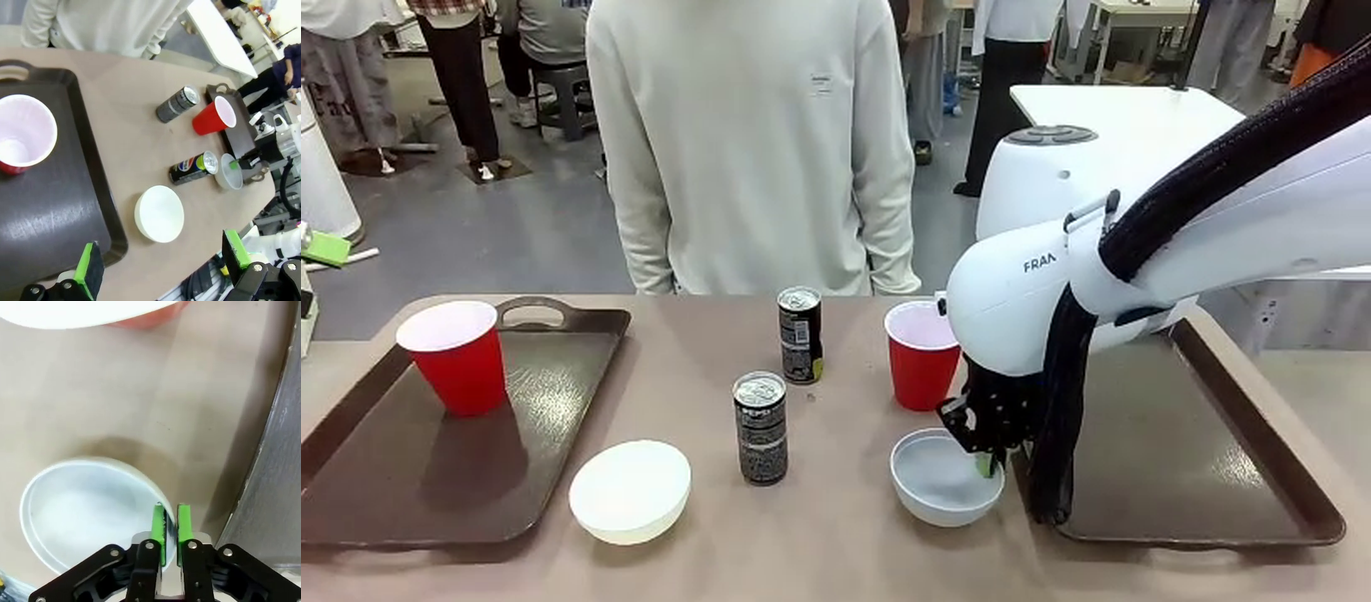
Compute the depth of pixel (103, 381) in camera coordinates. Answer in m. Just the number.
0.15

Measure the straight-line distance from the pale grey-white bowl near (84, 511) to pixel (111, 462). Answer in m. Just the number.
0.05

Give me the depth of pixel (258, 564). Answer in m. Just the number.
0.08

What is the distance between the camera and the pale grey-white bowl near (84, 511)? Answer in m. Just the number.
0.17

